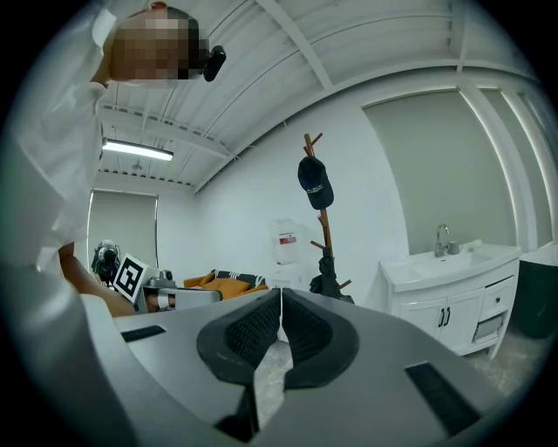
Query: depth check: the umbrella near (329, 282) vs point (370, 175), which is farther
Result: Point (370, 175).
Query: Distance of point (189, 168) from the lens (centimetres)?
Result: 256.0 cm.
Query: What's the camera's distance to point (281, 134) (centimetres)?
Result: 173.6 cm.
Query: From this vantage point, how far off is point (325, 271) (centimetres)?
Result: 55.1 cm.
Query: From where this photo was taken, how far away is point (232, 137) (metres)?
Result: 1.990 m.
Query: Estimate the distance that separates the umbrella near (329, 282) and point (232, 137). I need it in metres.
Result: 2.523 m.
